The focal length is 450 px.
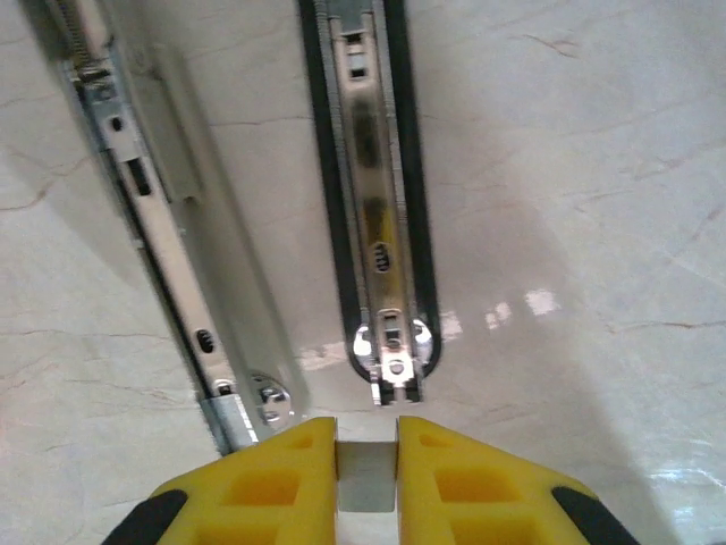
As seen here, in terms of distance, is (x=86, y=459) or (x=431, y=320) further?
(x=86, y=459)

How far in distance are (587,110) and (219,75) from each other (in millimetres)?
120

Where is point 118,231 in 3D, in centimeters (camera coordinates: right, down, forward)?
(-8.9, -1.6, 16.6)

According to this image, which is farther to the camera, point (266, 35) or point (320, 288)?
point (320, 288)

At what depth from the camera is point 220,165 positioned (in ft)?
0.508

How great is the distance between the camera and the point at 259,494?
72 mm

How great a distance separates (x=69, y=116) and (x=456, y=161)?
134mm

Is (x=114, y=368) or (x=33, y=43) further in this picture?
(x=114, y=368)

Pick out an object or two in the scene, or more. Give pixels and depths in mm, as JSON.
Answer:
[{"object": "small grey metal staple strip", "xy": [366, 481], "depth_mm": 92}]

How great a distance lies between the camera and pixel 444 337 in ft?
0.567

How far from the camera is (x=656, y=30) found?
0.438 ft

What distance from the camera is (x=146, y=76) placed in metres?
0.130

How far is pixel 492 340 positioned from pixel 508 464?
0.107 m

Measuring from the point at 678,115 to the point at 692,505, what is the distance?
0.167 metres

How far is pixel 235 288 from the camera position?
6.64 inches

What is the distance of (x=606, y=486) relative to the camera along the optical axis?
193 mm

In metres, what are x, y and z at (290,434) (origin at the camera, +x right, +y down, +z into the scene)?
(-0.012, 0.029, 0.082)

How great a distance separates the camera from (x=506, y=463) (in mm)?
70
